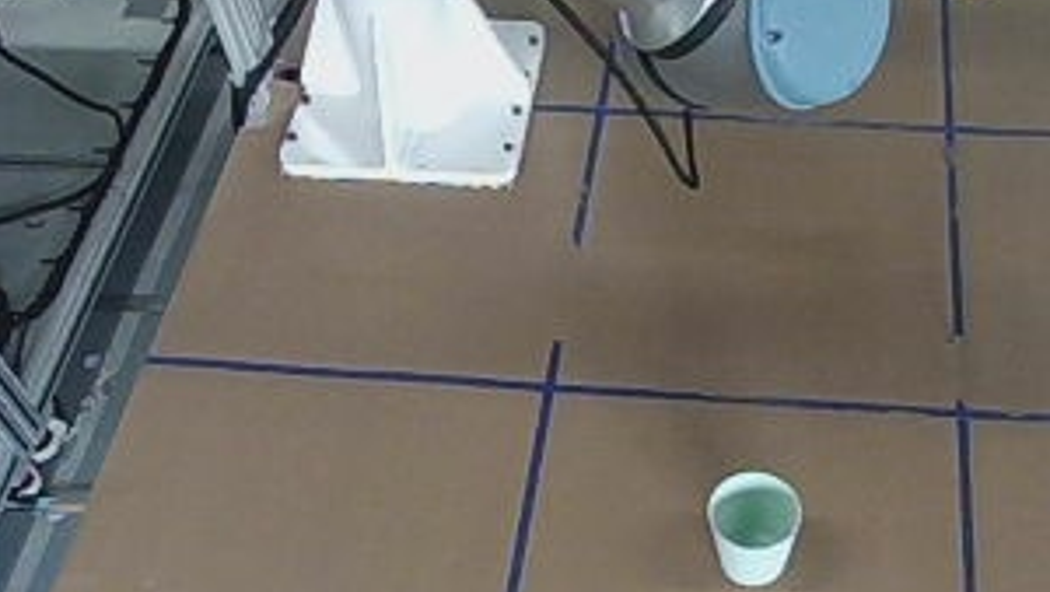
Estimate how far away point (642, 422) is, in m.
1.23
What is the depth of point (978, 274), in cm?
134.8
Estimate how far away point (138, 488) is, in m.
1.19
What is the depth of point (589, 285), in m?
1.34
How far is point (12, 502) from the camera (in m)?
2.09
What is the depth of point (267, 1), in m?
1.40
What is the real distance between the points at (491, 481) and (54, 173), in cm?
171.9
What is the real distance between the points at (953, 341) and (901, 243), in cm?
13.6
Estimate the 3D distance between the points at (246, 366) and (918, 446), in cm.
65.9
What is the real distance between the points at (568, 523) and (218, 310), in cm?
44.6
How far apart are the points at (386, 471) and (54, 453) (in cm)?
129.7
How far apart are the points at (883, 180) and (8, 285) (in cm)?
167.1
